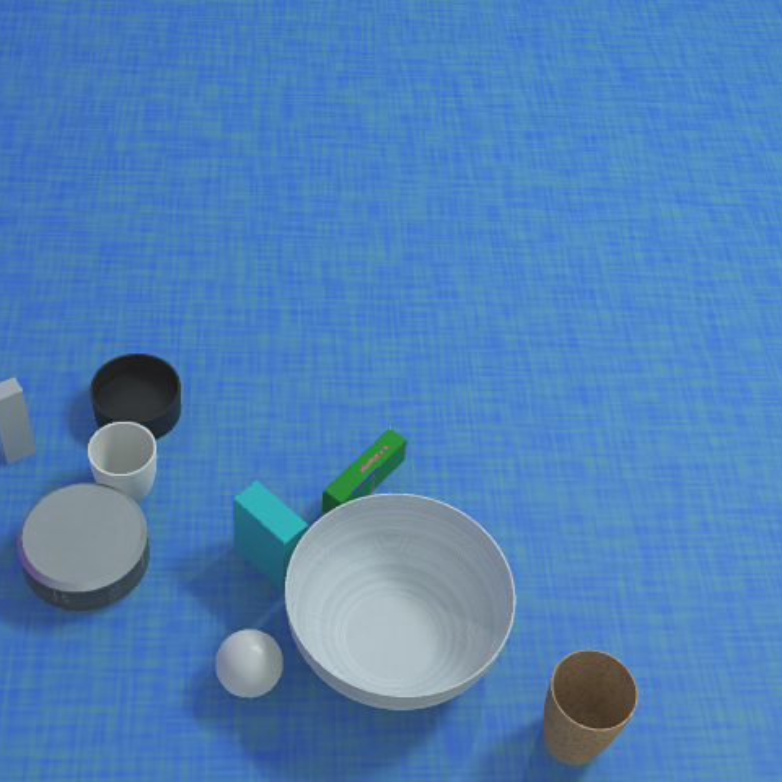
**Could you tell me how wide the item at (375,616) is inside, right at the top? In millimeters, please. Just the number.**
144

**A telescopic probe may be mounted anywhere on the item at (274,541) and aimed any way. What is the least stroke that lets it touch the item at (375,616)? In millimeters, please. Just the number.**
4

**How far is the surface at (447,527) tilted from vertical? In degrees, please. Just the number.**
14

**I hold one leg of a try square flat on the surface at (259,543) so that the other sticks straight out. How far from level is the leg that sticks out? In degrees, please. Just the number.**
0

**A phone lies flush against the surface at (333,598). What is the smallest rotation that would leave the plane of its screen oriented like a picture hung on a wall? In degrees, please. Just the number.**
51

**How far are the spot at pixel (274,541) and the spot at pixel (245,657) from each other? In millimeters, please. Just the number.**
79

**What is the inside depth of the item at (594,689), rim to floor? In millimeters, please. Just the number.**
62

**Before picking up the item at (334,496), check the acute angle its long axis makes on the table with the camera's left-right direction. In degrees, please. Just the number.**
51

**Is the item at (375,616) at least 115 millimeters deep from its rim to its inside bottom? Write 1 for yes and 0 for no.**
0

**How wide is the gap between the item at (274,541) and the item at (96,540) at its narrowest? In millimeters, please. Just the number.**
57

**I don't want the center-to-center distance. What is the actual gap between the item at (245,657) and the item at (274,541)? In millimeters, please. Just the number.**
46

